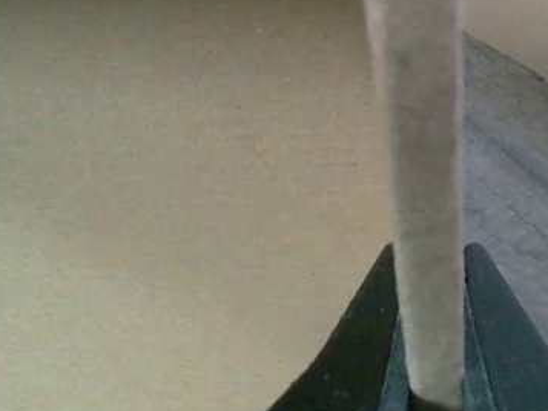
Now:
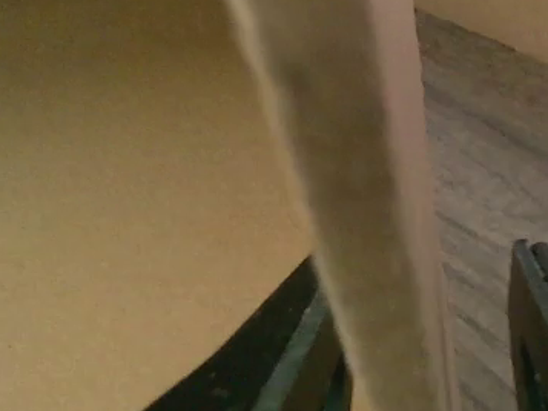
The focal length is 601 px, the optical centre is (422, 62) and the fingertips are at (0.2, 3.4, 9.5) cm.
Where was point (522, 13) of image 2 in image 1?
out of view
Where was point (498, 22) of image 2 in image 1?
[531, 51]
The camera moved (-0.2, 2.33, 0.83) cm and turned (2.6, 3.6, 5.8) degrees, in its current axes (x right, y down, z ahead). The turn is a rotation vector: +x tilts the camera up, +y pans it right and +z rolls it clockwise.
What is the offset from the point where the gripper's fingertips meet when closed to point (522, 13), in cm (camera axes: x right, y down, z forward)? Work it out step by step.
Match in image 1: out of view, so can't triangulate
Estimated depth ≈ 28.4 cm
Right of the camera = (x - centre x) · depth / focal length = (522 - 422) · 28.4 / 601 = 4.7 cm
Down from the camera = (y - centre y) · depth / focal length = (13 - 62) · 28.4 / 601 = -2.3 cm
Offset = (right, down, depth) - fingertips = (4.7, -2.3, 28.4) - (0.2, 3.4, 9.5) = (4.5, -5.7, 18.9) cm
Between the fingers? no
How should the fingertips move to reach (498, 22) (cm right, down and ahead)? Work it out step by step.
Match in image 1: (531, 51)
Lens distortion: small
Corrected for the turn = (531, 51) rotated by (-2.6, -3.6, -5.8) degrees = (492, 69)
Parallax in y = 69 - 22 = 47 px
Pixels from centre = 69 - 62 = 7 px
Depth = (focal length · move down - pixels from centre · move ahead) / parallax = (601 · 2.33 - 7 · 0.83) / 47 = (1400.33 - 5.81) / 47 = 1394.52 / 47 = 29.7 cm
Right of the camera = (x - centre x) · depth / focal length = (498 - 422) · 29.7 / 601 = 3.8 cm
Down from the camera = (y - centre y) · depth / focal length = (22 - 62) · 29.7 / 601 = -2.0 cm
Offset = (right, down, depth) - fingertips = (3.8, -2.0, 29.7) - (0.2, 3.4, 9.5) = (3.6, -5.4, 20.2) cm
Between the fingers? no
